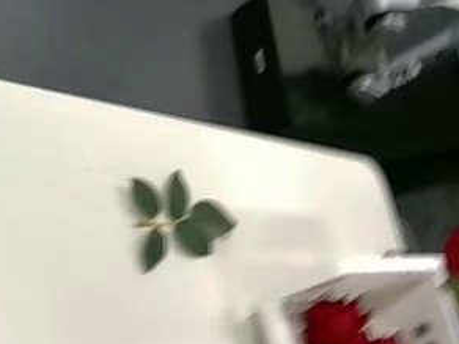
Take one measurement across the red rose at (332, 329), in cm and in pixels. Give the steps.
Real size ≈ 6.4 cm
Edge pixels: (305, 329), (363, 329)
Apparent size = 363 − 305 = 58 px
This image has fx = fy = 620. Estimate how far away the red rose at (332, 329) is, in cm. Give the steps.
Distance = focal length × real size ÷ apparent size = 620 × 6.4 ÷ 58 = 68.4 cm
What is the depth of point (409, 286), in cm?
78.6
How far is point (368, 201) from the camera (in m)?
0.98
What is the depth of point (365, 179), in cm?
99.8
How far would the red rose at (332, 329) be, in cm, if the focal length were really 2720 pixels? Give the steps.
Distance = focal length × real size ÷ apparent size = 2720 × 6.4 ÷ 58 = 300.1 cm
